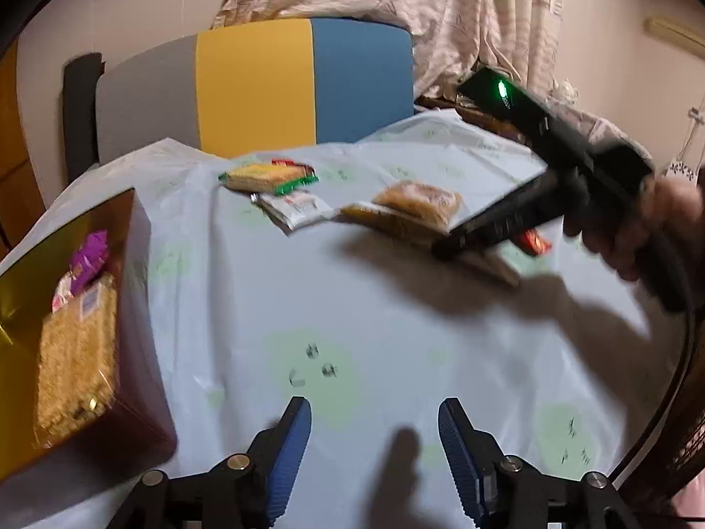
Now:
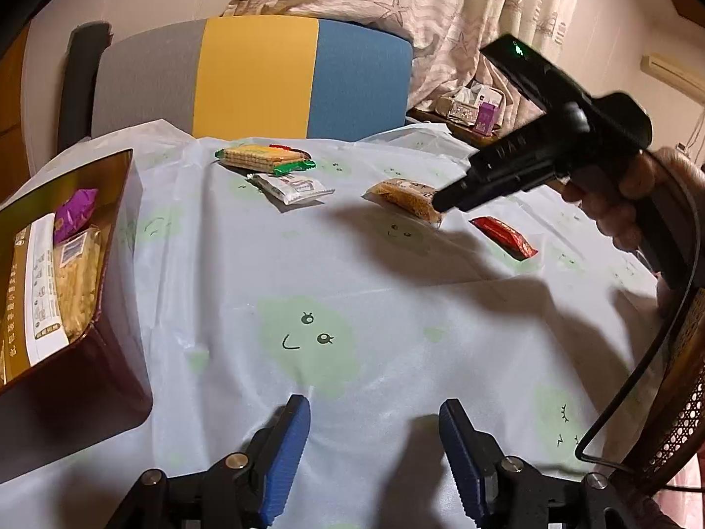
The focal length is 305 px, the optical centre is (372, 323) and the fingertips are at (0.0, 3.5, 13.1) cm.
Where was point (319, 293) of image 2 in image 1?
[324, 323]
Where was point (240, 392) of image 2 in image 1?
[253, 426]
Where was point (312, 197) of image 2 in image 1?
[316, 217]
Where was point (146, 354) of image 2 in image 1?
[168, 396]
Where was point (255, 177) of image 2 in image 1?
[259, 199]
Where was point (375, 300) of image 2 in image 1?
[378, 326]
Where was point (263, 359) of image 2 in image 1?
[272, 394]
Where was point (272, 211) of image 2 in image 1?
[278, 237]
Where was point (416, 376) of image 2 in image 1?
[417, 402]
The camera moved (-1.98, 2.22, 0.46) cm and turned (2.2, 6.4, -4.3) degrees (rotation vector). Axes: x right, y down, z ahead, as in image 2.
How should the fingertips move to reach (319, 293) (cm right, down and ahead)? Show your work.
Same point in image 1: (324, 323)
Lens distortion: small
Without the rotation = (324, 323) rotated by (-2.2, -6.4, 4.3) degrees = (288, 330)
Parallax in y = 330 - 293 = 37 px
Pixels from centre = 330 - 323 = 7 px
Depth = (focal length × move down - pixels from centre × move ahead) / parallax = (305 × 2.22 - 7 × 0.46) / 37 = (677.1 - 3.22) / 37 = 673.88 / 37 = 18.2 cm
Right of the camera = (x - centre x) × depth / focal length = (319 - 372) × 18.2 / 305 = -3.2 cm
Down from the camera = (y - centre y) × depth / focal length = (293 - 323) × 18.2 / 305 = -1.8 cm
From the fingertips = (right, down, depth) - fingertips = (-3.2, -1.8, 18.2) - (0.0, 3.5, 13.1) = (-3.2, -5.3, 5.1) cm
Between the fingers? no
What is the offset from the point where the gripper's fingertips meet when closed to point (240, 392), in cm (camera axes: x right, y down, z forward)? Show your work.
Same point in image 1: (253, 426)
Lens distortion: too large to triangulate
Depth by eye ≈ 12.5 cm
Right of the camera ≈ -5.9 cm
Down from the camera ≈ 3.1 cm
From the fingertips = (right, down, depth) - fingertips = (-5.9, 3.1, 12.5) - (0.0, 3.5, 13.1) = (-5.9, -0.4, -0.6) cm
Between the fingers? no
